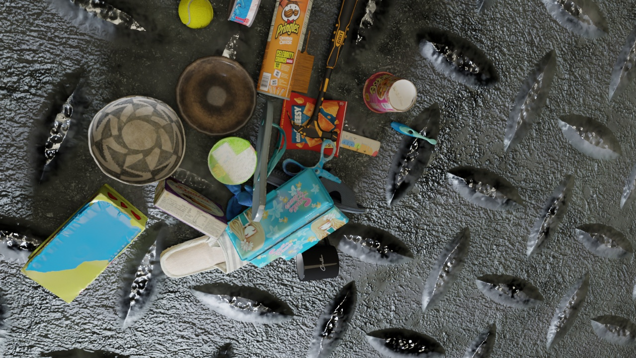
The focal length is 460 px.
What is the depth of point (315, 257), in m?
1.062
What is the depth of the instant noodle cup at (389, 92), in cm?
103.0
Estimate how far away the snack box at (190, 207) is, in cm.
94.1
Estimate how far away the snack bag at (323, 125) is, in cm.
102.9
